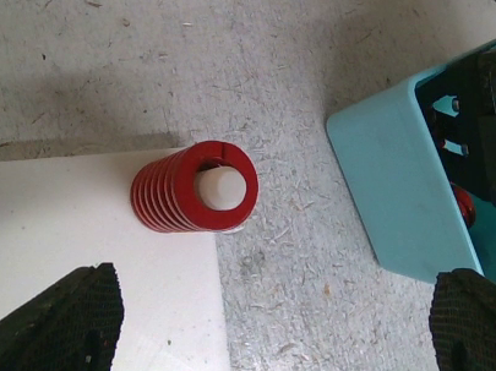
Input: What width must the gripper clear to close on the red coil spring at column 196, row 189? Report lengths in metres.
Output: 0.026 metres.
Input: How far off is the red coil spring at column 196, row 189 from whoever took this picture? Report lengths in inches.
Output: 5.9 inches.
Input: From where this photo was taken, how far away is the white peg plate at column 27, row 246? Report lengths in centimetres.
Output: 16.7 centimetres.
